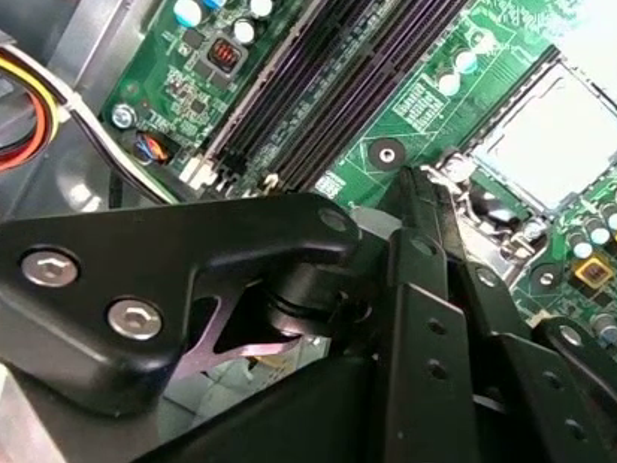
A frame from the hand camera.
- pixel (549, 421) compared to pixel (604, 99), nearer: Pixel (549, 421)
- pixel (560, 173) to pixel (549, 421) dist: 12 centimeters
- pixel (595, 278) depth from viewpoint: 20 centimeters
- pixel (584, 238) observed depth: 19 centimeters
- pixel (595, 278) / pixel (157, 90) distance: 16 centimeters
